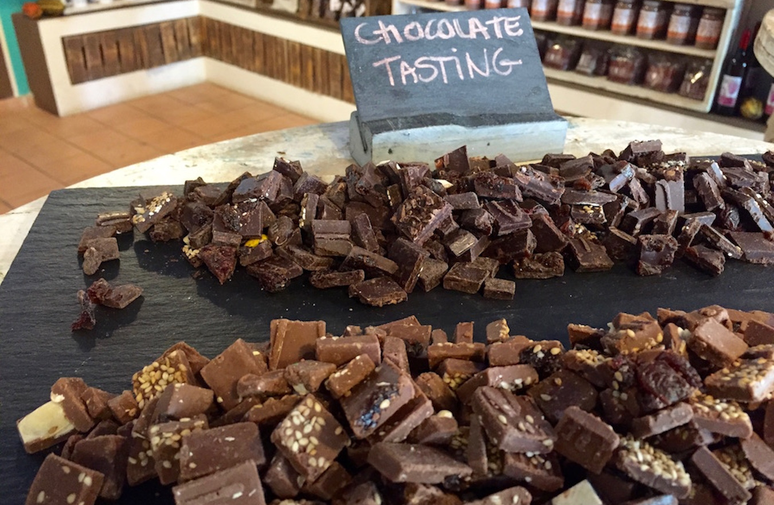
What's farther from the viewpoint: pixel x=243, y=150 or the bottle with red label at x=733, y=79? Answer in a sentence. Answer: For pixel x=243, y=150 versus the bottle with red label at x=733, y=79, the deeper object is the bottle with red label at x=733, y=79.
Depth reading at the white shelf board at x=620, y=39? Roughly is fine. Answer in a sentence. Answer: In camera coordinates, the white shelf board at x=620, y=39 has a depth of 2.5 meters.
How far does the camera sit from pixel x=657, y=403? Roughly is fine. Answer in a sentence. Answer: By my estimate, pixel x=657, y=403 is 1.2 meters from the camera.
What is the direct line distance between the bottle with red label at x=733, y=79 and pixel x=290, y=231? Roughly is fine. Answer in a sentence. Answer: The real-world distance between the bottle with red label at x=733, y=79 and pixel x=290, y=231 is approximately 1.5 meters.
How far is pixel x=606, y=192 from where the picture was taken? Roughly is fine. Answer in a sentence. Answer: From the lens, pixel x=606, y=192 is about 1.7 meters away.
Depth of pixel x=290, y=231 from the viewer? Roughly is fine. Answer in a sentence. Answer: Pixel x=290, y=231 appears at a camera distance of 1.6 meters.
